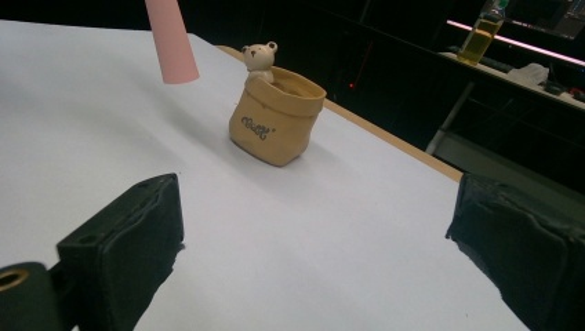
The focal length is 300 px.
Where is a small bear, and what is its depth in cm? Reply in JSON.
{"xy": [258, 53], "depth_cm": 26.4}
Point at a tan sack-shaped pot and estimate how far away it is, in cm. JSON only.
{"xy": [279, 106], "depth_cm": 26.8}
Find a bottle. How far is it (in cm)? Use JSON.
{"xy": [489, 24], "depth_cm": 103.3}
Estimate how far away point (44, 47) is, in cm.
37.6
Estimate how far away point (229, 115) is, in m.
0.368
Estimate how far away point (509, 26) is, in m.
1.291
